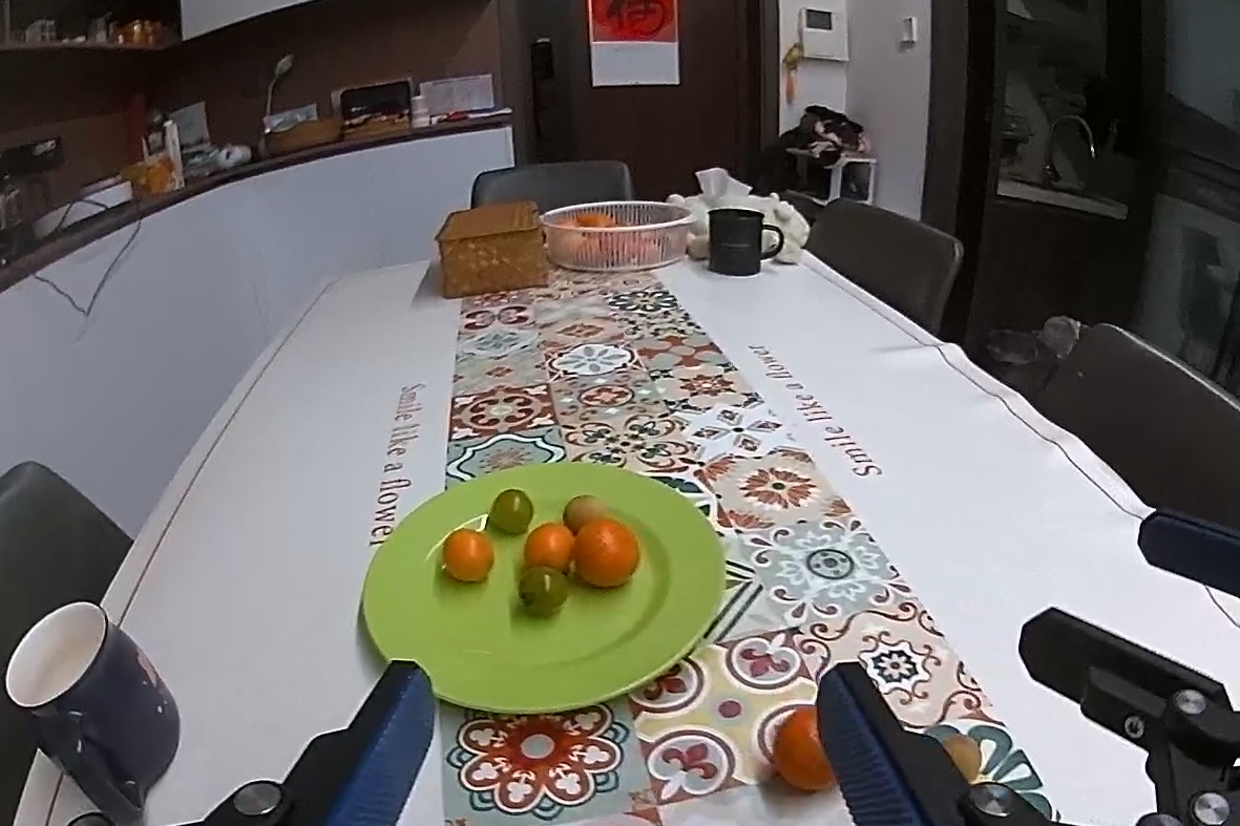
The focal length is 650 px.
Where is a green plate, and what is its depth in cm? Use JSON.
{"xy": [465, 652], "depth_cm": 34.3}
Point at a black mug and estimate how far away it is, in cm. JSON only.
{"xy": [738, 239], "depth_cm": 90.3}
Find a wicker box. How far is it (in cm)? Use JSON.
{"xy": [494, 250], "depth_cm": 87.0}
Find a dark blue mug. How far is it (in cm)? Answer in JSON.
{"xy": [98, 710], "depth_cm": 22.8}
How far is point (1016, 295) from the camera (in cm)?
191.7
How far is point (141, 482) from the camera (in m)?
1.053
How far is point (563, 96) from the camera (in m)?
2.001
